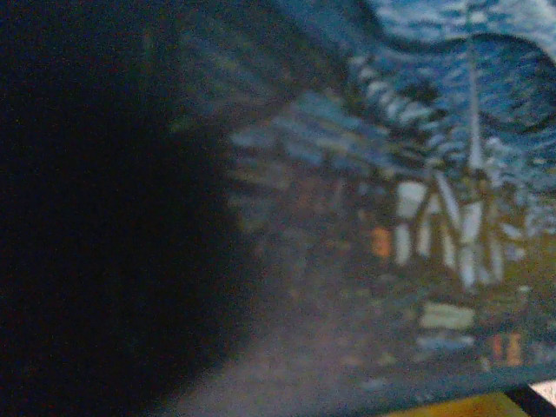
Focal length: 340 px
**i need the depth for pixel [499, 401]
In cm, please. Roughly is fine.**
5

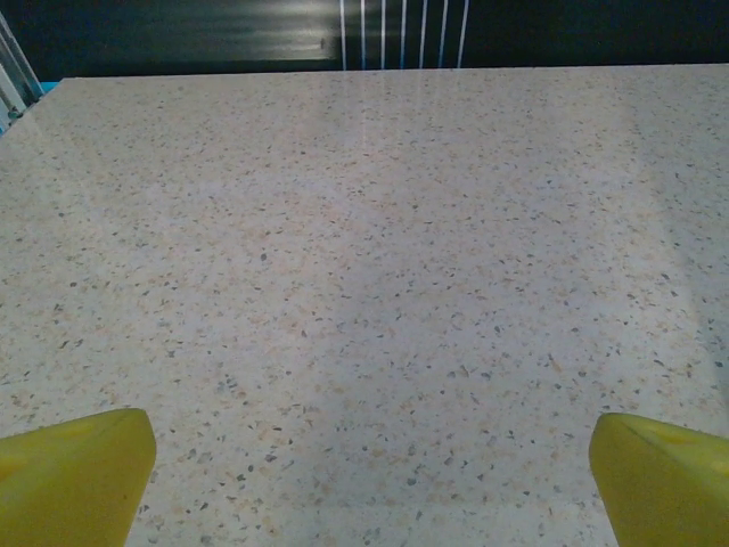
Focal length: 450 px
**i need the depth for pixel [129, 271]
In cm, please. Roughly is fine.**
24

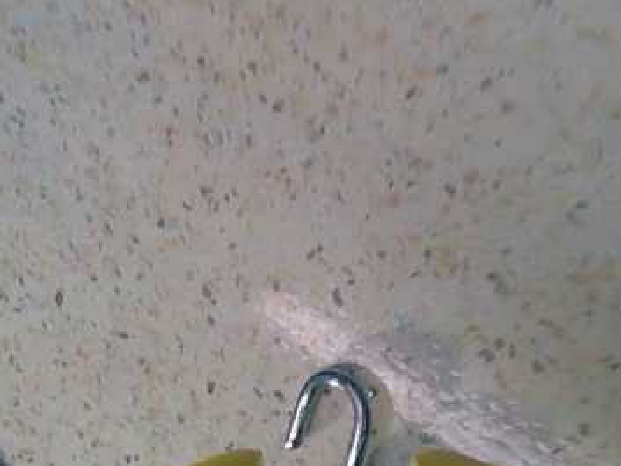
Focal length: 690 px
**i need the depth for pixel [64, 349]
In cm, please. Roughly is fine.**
21

